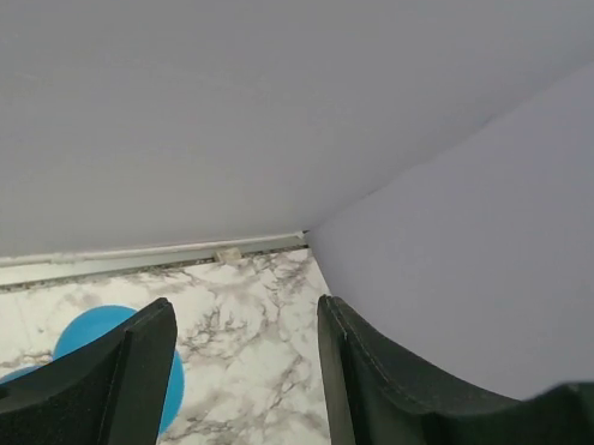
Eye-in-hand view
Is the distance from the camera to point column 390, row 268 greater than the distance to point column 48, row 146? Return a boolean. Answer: True
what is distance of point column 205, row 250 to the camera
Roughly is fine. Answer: Relative to the camera, point column 205, row 250 sits at a depth of 734 mm.
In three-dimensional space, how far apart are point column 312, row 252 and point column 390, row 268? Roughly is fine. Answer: The Euclidean distance from point column 312, row 252 to point column 390, row 268 measures 174 mm.
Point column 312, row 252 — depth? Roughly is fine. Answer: Point column 312, row 252 sits 1003 mm from the camera.
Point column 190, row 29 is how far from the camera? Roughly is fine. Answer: Looking through the camera, point column 190, row 29 is about 311 mm away.
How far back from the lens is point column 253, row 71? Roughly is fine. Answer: The depth of point column 253, row 71 is 388 mm.
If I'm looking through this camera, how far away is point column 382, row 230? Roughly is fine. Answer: Point column 382, row 230 lies at roughly 919 mm from the camera.
